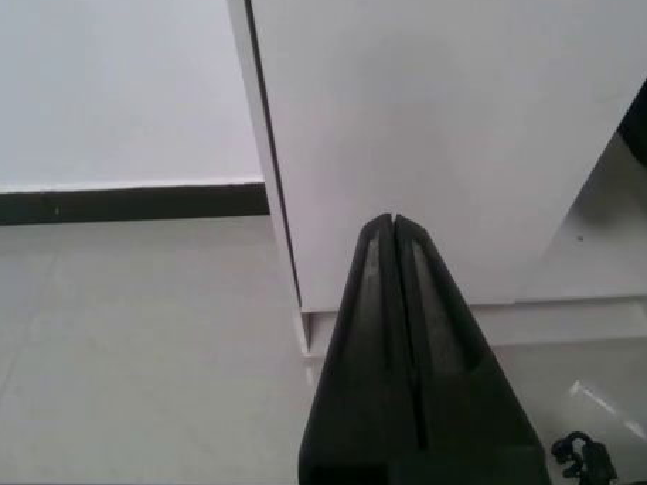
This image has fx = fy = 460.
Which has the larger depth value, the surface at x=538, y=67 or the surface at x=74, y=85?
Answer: The surface at x=74, y=85, it's more distant.
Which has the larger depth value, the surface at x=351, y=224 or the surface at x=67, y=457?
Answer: The surface at x=67, y=457, it's more distant.
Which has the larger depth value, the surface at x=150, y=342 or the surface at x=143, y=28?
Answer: The surface at x=150, y=342, it's more distant.
